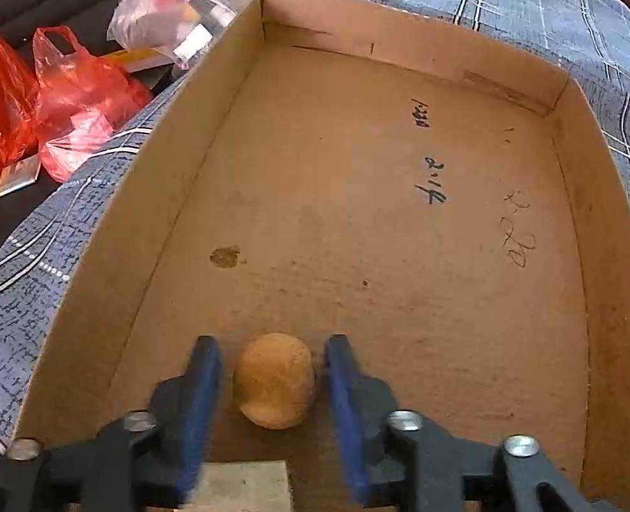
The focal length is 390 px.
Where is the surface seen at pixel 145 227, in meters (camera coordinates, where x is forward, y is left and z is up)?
(0.132, 0.061, 0.010)

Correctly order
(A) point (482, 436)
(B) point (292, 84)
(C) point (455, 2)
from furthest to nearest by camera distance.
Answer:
(C) point (455, 2) > (B) point (292, 84) > (A) point (482, 436)

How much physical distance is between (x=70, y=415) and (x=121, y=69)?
656 millimetres

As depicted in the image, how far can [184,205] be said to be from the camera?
6.19 inches

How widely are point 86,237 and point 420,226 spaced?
14.6cm

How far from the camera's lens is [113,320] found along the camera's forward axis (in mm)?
119

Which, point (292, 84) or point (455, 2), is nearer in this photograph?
point (292, 84)

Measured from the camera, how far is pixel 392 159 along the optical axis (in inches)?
7.10

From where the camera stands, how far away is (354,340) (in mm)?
137

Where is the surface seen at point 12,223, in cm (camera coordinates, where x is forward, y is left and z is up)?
(54.8, 53.7, 5.5)

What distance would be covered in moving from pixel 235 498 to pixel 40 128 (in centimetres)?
67.8

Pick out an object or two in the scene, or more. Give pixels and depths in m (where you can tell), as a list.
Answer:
- round tan fruit (275, 388): 0.103 m
- pale cut fruit block (237, 509): 0.083 m
- shallow cardboard box (615, 236)

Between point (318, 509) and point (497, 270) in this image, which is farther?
point (497, 270)

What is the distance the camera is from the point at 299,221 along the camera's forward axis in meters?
0.16

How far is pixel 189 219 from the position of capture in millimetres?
154

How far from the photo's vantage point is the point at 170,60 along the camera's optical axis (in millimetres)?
646

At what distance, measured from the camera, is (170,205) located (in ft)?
0.48

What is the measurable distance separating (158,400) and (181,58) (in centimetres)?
70.4
